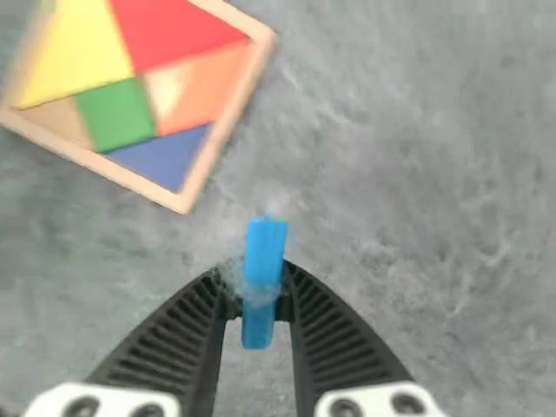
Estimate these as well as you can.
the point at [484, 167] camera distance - 25.3 centimeters
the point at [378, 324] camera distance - 25.9 centimeters
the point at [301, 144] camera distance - 24.2 centimeters
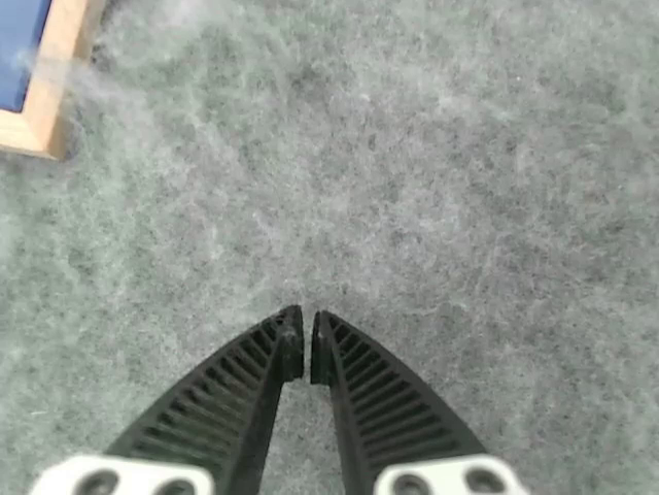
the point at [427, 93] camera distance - 14.2 centimeters
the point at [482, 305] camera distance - 13.8 centimeters
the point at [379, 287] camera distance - 13.7 centimeters
